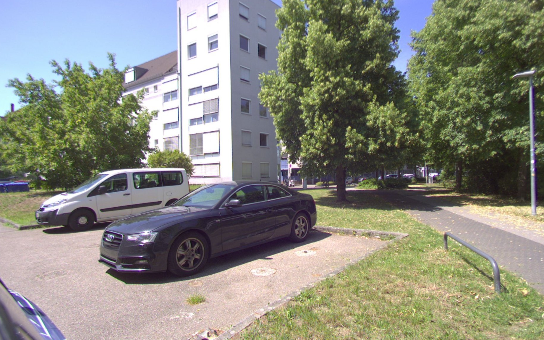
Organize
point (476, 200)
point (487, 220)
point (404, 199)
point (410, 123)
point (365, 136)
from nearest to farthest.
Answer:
point (487, 220) → point (365, 136) → point (410, 123) → point (476, 200) → point (404, 199)

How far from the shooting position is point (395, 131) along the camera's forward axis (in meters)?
11.4

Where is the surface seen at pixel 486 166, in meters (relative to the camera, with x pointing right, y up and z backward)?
(13.68, 0.20, -18.84)

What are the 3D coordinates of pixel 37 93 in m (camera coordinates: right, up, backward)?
(-13.50, 4.26, -16.92)

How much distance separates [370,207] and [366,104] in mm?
4503

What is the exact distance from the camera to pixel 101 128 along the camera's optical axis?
17293 mm

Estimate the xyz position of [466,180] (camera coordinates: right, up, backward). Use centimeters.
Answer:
(1789, -93, -2715)

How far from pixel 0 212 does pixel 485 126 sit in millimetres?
21643

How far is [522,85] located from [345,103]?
6.23 meters

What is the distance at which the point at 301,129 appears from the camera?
48.7 ft

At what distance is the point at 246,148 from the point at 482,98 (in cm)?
2028

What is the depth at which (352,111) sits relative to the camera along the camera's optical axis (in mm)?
12752

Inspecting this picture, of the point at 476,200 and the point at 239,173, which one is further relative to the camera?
the point at 239,173

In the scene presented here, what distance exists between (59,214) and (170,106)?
25839 millimetres

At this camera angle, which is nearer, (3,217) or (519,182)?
(3,217)

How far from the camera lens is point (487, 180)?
20301 millimetres

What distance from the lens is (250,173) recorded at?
96.5 feet

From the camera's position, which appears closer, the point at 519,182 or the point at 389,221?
the point at 389,221

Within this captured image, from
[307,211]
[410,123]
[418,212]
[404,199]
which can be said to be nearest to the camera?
[307,211]

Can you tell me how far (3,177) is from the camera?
5065cm

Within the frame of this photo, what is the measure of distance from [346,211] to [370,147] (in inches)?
104

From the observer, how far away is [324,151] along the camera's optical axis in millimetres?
12772

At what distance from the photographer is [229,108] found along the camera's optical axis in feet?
90.7
